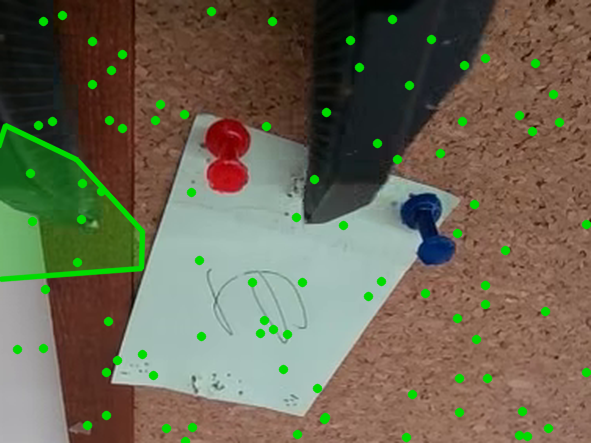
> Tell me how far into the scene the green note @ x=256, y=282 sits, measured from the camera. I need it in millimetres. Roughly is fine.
129
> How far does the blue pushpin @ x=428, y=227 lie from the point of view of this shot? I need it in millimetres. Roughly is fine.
110
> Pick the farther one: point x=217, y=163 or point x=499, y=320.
point x=499, y=320
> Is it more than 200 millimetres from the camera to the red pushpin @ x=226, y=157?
No
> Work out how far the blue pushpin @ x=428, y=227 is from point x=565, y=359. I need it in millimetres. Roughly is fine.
62
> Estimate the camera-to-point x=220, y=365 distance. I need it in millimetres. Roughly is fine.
147
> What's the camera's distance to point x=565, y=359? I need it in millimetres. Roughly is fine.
146
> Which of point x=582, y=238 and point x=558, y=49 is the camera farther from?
point x=582, y=238
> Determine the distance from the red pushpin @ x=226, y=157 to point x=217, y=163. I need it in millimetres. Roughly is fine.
5
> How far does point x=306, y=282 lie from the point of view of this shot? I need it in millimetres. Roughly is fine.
129
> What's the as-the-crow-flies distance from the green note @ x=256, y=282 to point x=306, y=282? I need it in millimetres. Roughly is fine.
10
